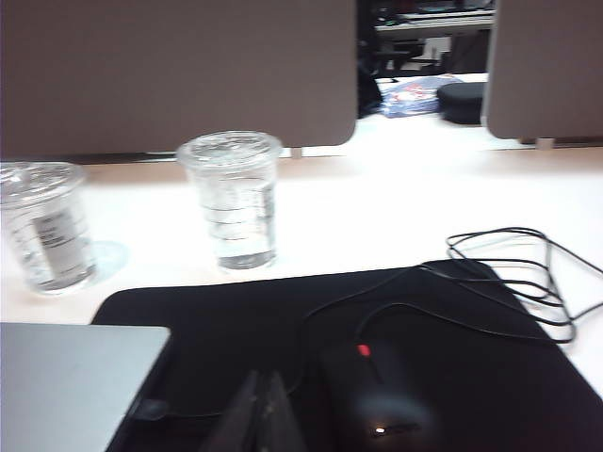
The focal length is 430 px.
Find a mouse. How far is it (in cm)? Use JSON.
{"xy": [382, 411], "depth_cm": 24.1}
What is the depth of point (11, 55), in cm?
64.7
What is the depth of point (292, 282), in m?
0.399
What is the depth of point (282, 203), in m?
0.571
